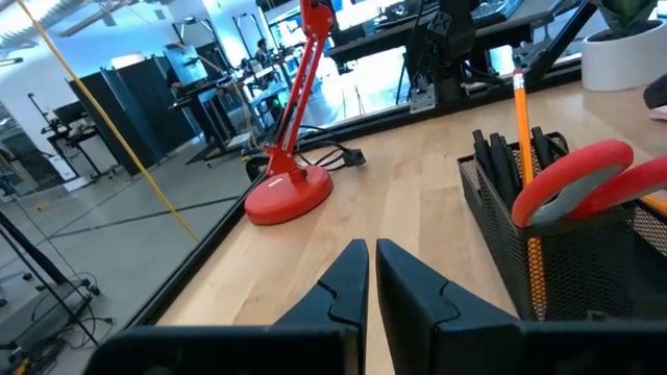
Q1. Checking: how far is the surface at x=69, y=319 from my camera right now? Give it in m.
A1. Estimated at 2.152 m.

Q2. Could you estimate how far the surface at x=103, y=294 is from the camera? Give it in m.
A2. The camera is 2.346 m from the surface at x=103, y=294.

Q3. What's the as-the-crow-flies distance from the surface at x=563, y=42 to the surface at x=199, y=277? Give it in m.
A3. ~0.673 m

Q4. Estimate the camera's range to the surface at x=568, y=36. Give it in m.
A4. Estimated at 0.548 m.

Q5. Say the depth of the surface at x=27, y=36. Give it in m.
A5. Approximately 4.350 m.

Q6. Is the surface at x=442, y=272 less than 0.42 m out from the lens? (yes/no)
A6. yes

